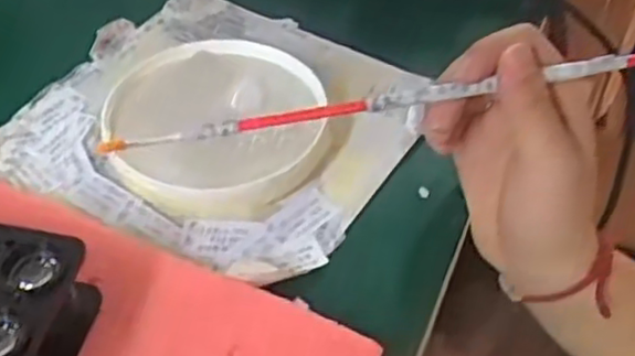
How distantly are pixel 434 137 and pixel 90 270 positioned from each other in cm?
17.0

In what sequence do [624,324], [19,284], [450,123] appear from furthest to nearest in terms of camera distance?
1. [624,324]
2. [450,123]
3. [19,284]

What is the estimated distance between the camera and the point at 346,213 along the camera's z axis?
38.8 centimetres

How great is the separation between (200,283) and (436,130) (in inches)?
5.05

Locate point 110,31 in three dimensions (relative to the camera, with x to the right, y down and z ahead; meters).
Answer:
(-0.129, -0.092, 0.472)

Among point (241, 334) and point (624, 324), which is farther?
point (624, 324)

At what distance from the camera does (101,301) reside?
33.5 centimetres

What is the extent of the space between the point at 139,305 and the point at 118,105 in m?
0.126

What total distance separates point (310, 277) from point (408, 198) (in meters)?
0.071

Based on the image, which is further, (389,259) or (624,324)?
(624,324)

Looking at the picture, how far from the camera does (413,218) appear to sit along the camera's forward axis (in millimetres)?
386

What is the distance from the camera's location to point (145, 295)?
340mm

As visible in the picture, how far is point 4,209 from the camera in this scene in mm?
376

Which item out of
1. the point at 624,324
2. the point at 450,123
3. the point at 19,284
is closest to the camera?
the point at 19,284

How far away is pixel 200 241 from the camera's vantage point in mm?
369

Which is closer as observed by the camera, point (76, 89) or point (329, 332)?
point (329, 332)

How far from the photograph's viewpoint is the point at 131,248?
1.172 feet

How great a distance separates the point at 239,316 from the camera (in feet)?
1.083

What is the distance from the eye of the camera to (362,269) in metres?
0.366

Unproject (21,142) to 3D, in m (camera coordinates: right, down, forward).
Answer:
(-0.163, -0.019, 0.414)

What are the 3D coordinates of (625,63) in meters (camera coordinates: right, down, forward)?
(0.138, -0.051, 0.342)

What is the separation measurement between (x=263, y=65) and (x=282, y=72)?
0.014m

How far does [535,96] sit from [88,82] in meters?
0.263
